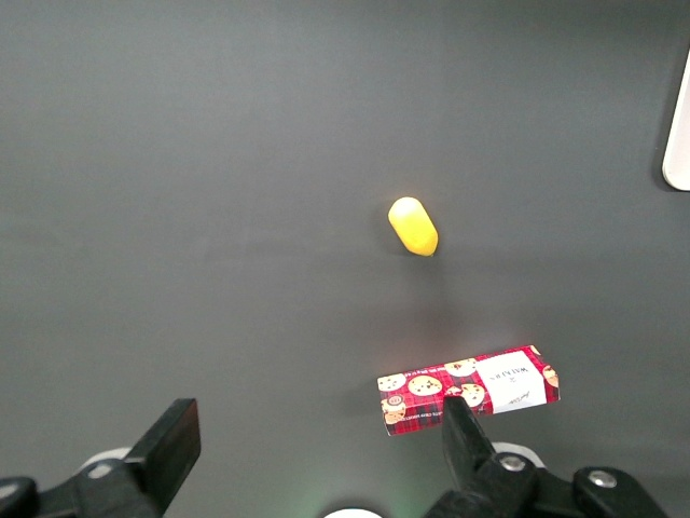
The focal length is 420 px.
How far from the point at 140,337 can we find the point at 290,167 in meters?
0.34

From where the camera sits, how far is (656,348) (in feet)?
2.02

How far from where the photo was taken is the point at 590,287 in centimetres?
59.6

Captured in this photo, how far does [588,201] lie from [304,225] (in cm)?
38.8

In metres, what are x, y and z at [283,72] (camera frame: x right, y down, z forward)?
(-0.082, -0.241, 0.524)

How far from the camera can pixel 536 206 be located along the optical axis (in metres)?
0.57

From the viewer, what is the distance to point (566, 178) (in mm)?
558

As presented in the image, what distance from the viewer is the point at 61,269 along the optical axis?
0.59 m

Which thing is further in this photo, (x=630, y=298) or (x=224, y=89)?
(x=630, y=298)

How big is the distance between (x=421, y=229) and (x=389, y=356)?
0.20 metres

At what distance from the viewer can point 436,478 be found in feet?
2.26

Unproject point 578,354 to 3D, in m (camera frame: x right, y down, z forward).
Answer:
(0.344, 0.134, 0.621)

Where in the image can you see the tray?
[680, 130]

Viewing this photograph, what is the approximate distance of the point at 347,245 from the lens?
22.99 inches

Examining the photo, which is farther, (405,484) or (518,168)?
(405,484)

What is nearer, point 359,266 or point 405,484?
point 359,266

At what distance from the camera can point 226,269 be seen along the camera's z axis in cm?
59.3

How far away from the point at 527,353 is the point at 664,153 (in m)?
0.32
